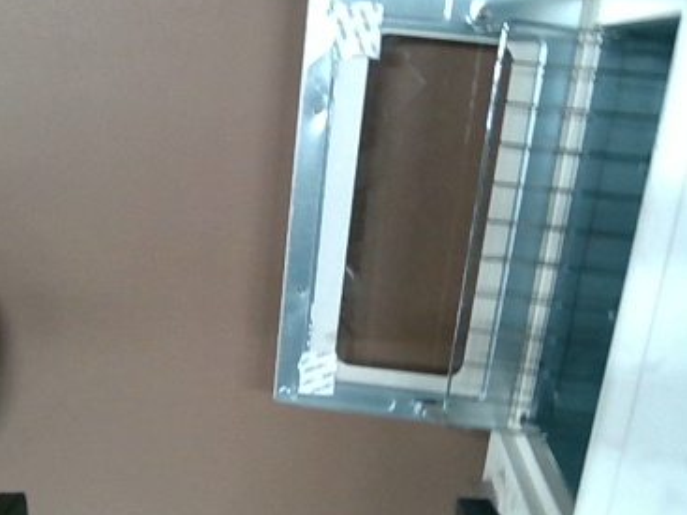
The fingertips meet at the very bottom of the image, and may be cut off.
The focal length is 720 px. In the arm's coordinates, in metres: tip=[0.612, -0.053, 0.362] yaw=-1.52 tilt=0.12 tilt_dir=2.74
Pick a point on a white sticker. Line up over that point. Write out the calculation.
White sticker: pixel (356, 19)
Spot straight below the gripper: (314, 211)
Gap right in the picture ≈ 0.028 m
Gap up in the picture ≈ 0.120 m
Picture right, in the arm's axes = (cos(yaw), sin(yaw)) = (cos(-1.52), sin(-1.52)) = (0.051, -0.999)
Picture up, in the arm's axes = (-sin(yaw), cos(yaw)) = (0.999, 0.051)
Move = gap right * picture right + gap up * picture up = 0.028 * (0.051, -0.999) + 0.120 * (0.999, 0.051) = (0.121, -0.022) m
New position = tip + move = (0.612, -0.053) + (0.121, -0.022) = (0.733, -0.075) m
Distance to move = sqrt(0.121^2 + (-0.022)^2) = 0.123 m
Lined up before moving (within 0.02 m)? 0.123 >= 0.02, so no
